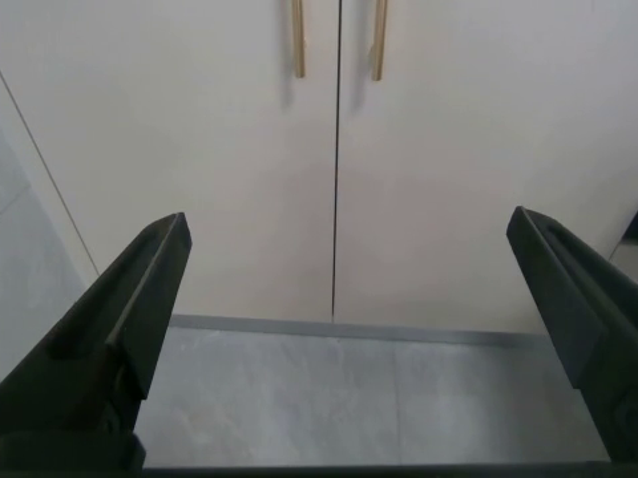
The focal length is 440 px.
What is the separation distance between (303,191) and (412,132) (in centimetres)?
17.0

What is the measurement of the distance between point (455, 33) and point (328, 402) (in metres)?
0.67

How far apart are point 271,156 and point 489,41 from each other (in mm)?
288

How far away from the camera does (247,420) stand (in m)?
0.81

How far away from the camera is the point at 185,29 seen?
1.552ft

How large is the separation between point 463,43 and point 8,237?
2.126ft

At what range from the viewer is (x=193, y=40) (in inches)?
18.90

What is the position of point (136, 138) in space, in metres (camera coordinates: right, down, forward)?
(-0.242, -0.133, 0.572)

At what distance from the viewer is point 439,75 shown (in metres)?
0.48

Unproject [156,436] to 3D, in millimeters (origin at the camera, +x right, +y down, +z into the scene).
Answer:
(-300, 365, 787)

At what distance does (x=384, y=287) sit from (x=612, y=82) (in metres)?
0.42

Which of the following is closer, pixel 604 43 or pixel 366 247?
pixel 604 43

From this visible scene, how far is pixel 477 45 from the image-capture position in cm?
46.0

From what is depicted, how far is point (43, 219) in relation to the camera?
26.45 inches

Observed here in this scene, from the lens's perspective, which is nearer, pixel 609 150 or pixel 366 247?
pixel 609 150

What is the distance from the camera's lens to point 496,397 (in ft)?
2.71

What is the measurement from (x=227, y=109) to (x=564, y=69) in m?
0.39

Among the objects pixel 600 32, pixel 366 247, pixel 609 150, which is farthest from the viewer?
pixel 366 247

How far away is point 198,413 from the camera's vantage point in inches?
32.19

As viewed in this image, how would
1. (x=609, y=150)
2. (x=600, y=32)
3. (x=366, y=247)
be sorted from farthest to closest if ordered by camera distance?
(x=366, y=247)
(x=609, y=150)
(x=600, y=32)

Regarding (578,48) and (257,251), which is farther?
(257,251)

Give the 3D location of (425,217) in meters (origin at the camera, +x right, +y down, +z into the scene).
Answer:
(0.155, -0.032, 0.622)

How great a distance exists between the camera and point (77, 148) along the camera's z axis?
0.59 metres
